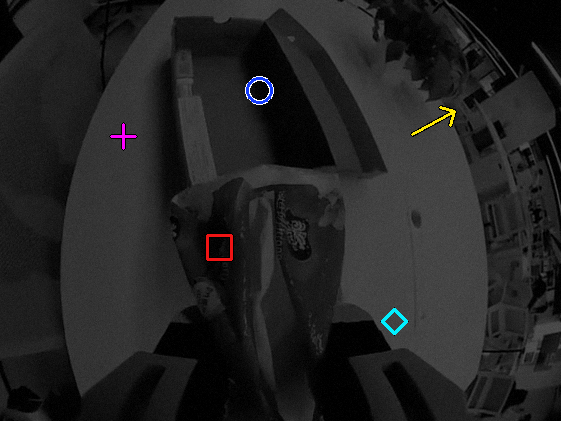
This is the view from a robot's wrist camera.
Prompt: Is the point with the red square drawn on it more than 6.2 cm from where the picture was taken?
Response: yep

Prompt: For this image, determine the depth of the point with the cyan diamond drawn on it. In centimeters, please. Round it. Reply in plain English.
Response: 33 cm from the camera.

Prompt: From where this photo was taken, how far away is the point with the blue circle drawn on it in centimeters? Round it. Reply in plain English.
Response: Close to 34 cm.

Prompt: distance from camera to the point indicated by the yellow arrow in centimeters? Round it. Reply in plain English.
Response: About 217 cm.

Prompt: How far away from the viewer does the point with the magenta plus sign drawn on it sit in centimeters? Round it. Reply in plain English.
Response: About 24 cm.

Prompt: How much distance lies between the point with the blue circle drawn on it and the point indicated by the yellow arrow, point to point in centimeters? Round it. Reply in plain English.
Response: Roughly 325 cm in a straight line.

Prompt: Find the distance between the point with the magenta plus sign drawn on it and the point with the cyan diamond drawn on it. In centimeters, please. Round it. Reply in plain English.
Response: Just about 52 cm.

